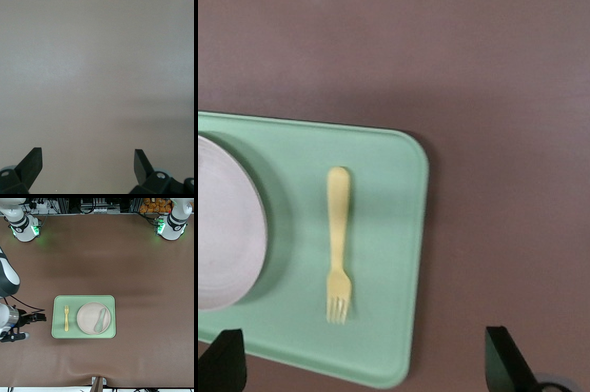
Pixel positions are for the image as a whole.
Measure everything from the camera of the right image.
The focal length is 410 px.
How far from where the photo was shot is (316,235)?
0.413 meters

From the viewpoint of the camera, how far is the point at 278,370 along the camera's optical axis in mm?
463

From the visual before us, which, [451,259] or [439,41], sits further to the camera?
[451,259]

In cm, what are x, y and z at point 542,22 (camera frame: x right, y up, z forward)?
(11.7, 13.7, 31.7)

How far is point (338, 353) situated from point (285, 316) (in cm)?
6.9

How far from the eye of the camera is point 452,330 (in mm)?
395

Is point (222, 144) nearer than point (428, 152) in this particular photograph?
No

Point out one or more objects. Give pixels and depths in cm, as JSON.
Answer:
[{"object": "fork", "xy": [338, 241], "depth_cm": 40.4}]

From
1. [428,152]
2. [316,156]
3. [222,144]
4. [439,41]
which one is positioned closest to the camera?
[439,41]

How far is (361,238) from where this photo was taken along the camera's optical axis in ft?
1.312

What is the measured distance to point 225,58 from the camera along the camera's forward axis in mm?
400

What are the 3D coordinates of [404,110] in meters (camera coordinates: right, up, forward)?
(0.009, 0.077, 0.362)

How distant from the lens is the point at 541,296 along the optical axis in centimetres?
36.5

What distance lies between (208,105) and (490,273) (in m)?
0.328

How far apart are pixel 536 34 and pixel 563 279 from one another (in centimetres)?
20.8

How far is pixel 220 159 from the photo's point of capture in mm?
424

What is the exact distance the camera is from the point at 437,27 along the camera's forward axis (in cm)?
33.9

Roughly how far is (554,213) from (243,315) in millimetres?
346
